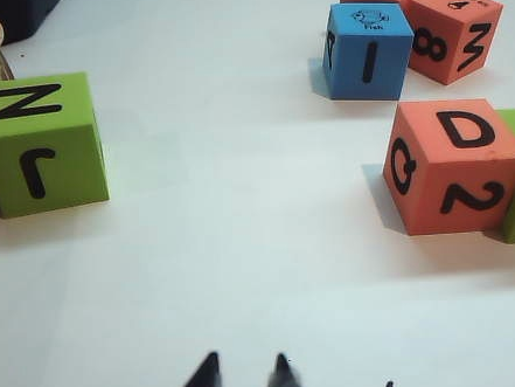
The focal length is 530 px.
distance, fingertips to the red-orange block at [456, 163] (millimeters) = 177
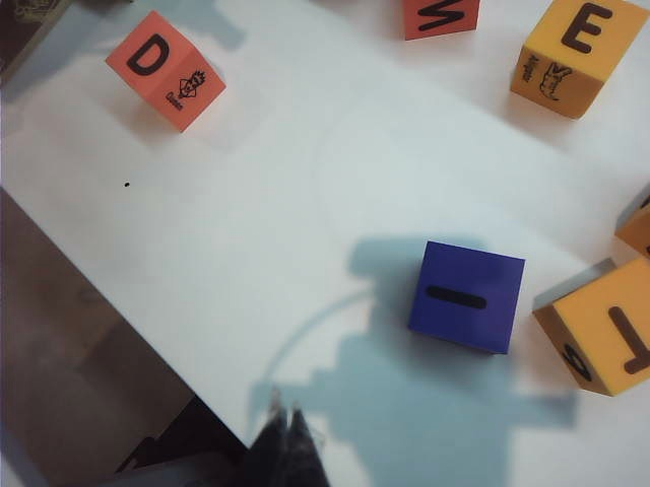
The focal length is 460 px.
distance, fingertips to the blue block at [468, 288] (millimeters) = 170
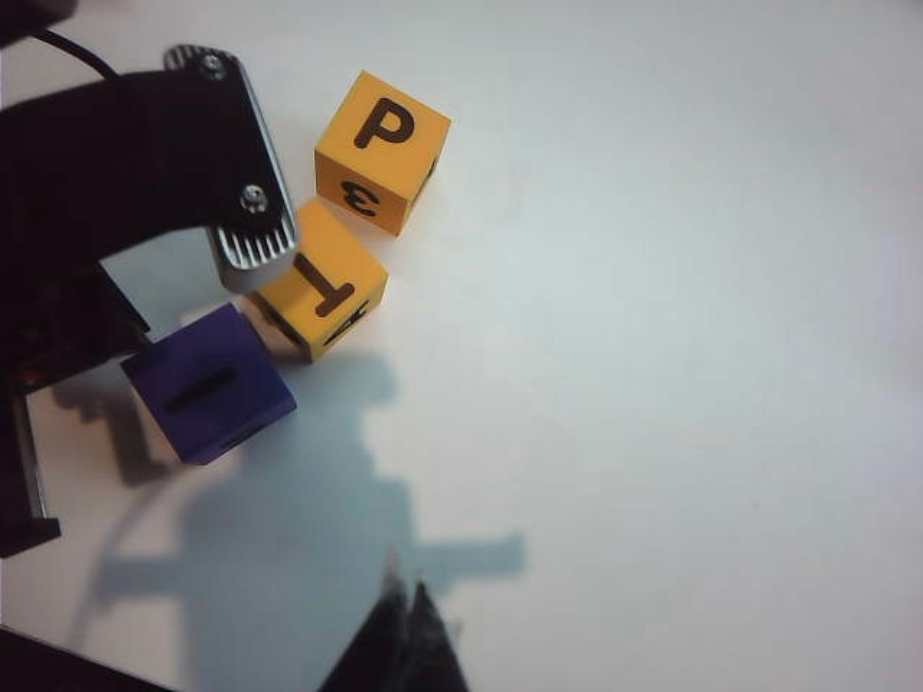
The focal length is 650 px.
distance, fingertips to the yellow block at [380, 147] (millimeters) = 263
